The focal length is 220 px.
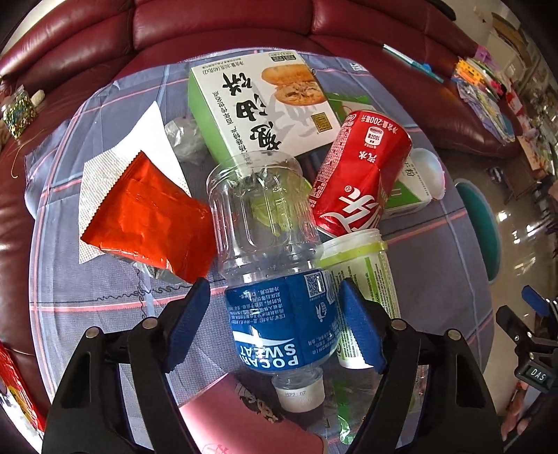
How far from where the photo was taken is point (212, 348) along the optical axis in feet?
0.452

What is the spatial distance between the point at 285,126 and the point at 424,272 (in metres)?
0.194

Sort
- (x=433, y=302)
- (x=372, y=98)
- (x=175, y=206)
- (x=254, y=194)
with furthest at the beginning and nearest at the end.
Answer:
1. (x=372, y=98)
2. (x=433, y=302)
3. (x=175, y=206)
4. (x=254, y=194)

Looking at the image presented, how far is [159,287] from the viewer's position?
0.493 feet

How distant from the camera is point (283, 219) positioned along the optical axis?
0.112 metres

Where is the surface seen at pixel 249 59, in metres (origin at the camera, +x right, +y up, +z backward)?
(-0.018, 0.133, -0.132)

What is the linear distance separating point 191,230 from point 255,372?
114mm

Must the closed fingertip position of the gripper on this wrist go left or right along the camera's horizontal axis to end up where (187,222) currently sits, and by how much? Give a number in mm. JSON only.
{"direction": "left", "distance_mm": 56}

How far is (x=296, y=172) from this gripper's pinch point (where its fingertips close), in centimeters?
7.1

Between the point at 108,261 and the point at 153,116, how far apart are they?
0.486 feet

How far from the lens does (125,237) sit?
0.403 feet

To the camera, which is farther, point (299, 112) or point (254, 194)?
point (299, 112)

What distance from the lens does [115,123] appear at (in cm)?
21.7

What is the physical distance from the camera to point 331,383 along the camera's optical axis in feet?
0.426

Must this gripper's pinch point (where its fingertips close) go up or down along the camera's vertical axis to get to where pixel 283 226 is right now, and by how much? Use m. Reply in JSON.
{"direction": "up", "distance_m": 0.035}

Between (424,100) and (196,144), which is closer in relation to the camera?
(196,144)

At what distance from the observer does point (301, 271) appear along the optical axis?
103 millimetres

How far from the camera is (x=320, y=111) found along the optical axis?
15.3 centimetres

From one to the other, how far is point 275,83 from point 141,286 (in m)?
0.195

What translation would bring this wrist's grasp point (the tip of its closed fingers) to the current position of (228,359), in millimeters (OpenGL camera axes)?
(-32, -64, -5)

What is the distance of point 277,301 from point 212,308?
0.256 ft

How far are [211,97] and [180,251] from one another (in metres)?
0.108

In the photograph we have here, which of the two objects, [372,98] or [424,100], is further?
[424,100]

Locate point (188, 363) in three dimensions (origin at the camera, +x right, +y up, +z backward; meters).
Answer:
(-0.064, -0.104, -0.130)

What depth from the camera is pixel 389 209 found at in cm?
16.5

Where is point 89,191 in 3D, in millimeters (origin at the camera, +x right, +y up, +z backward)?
(-205, 40, -172)

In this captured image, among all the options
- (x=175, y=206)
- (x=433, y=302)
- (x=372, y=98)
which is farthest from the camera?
(x=372, y=98)
